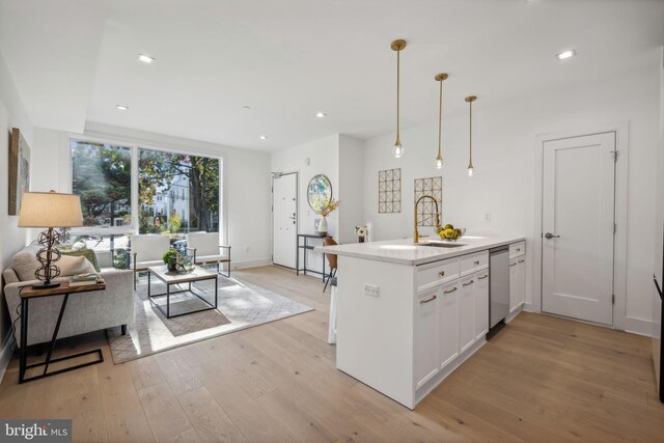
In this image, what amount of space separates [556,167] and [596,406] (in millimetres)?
2510

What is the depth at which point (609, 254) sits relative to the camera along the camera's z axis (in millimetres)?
3070

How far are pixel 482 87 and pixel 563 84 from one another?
85 cm

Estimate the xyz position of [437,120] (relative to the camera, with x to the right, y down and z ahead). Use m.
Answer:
(1.57, -1.50, 4.42)

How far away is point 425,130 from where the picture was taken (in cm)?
460

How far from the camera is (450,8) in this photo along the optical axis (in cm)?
206

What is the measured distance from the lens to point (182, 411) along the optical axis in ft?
5.91

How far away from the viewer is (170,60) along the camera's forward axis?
2.73m

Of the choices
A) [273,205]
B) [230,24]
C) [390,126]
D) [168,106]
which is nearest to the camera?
[230,24]

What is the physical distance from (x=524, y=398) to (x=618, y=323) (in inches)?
78.5

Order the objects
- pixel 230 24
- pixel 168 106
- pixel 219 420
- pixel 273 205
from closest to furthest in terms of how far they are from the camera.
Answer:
pixel 219 420 → pixel 230 24 → pixel 168 106 → pixel 273 205

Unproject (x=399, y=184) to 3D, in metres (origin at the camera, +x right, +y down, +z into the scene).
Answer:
(1.14, -0.63, 4.96)

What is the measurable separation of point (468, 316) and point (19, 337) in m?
3.65

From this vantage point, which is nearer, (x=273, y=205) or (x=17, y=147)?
(x=17, y=147)

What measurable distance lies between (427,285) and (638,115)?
2.98 metres

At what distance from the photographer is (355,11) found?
2.08 metres

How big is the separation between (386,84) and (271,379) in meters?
3.03

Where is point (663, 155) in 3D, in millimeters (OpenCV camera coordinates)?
(2435, -488, 2180)

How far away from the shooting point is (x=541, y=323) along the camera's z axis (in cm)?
324

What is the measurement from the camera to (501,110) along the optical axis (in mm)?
3795

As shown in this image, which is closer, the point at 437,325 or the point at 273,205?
the point at 437,325

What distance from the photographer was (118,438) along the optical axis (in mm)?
1579

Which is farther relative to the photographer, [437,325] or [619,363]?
[619,363]
